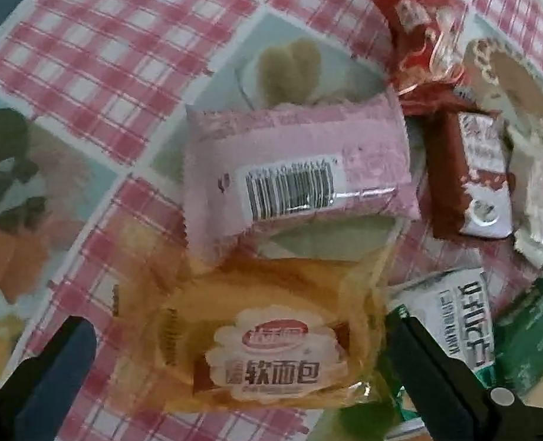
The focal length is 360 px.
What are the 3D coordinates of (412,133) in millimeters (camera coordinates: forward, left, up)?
(185, -79, 47)

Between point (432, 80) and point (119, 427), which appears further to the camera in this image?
point (432, 80)

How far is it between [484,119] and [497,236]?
0.210 feet

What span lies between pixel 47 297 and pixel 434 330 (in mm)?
166

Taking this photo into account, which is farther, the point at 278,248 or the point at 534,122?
the point at 534,122

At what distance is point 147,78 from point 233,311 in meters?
0.123

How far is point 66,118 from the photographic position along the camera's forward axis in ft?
0.490

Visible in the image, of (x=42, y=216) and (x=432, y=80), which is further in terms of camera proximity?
(x=432, y=80)

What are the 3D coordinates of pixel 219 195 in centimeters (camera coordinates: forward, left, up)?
(12.7, 1.8, 0.9)

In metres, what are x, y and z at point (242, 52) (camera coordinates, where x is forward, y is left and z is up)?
(0.174, 0.014, 0.088)

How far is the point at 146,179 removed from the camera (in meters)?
0.152

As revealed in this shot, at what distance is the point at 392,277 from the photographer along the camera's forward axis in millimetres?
166

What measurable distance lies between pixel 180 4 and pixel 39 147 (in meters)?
0.111

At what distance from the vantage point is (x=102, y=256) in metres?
0.141

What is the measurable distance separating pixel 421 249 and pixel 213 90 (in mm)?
129

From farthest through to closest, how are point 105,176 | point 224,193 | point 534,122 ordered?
point 534,122, point 105,176, point 224,193

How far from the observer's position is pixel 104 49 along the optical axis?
16.0cm

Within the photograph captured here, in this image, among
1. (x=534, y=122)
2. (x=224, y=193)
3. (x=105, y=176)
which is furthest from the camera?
(x=534, y=122)

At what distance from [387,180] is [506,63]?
0.619 feet

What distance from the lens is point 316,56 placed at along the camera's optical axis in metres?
0.183

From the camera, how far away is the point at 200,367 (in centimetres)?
10.5

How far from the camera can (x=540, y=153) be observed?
18.5 cm

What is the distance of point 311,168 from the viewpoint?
0.129 m
